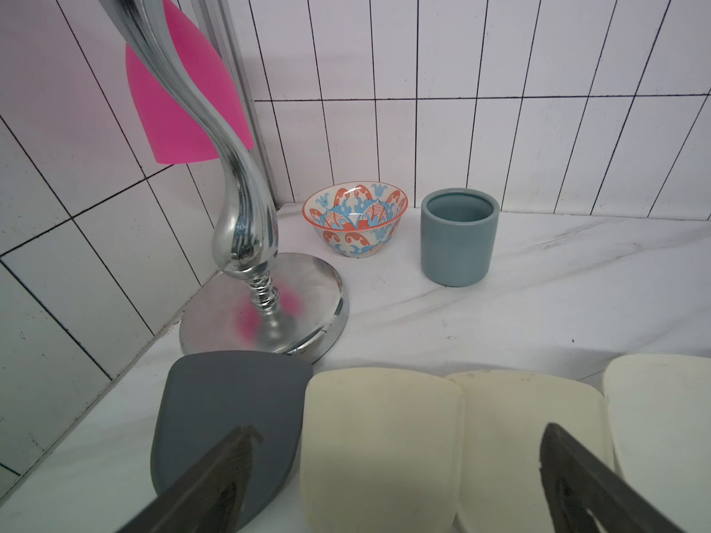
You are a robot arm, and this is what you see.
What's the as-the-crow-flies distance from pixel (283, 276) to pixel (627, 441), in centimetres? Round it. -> Approx. 28 centimetres.
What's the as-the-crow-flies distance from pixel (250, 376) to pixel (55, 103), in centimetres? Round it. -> Approx. 25 centimetres.
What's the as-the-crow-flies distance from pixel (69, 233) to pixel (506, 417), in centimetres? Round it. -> Approx. 35 centimetres.
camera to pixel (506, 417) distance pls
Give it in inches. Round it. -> Approx. 6 inches.
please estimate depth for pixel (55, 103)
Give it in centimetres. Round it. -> Approx. 26 centimetres.
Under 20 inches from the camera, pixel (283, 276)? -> Yes.
